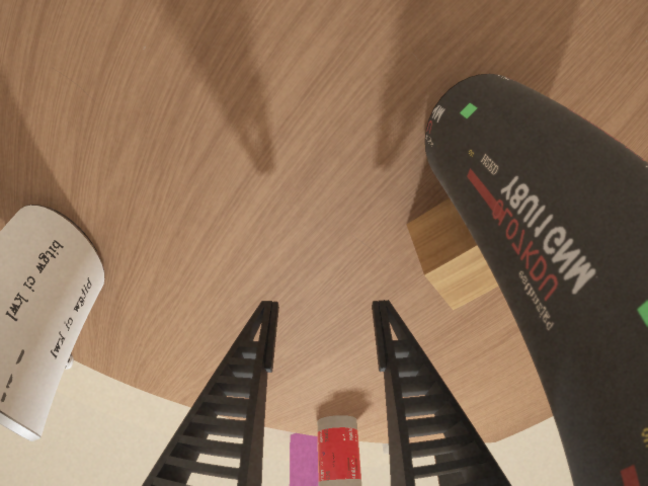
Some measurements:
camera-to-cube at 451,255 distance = 4.5 inches
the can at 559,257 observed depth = 1.7 inches
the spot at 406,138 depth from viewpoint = 4.5 inches
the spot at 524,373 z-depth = 11.3 inches
